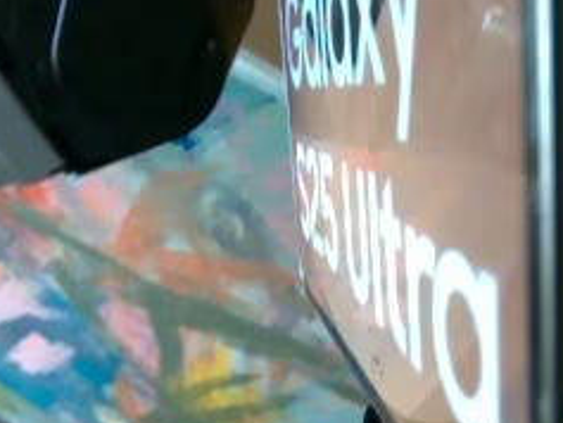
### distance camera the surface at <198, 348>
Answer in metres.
Approximately 1.28 m.

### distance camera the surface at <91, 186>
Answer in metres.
Approximately 1.08 m.

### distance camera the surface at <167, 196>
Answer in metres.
Approximately 1.05 m.

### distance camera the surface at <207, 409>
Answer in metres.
Approximately 1.41 m.

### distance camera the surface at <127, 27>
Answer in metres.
Approximately 0.21 m.

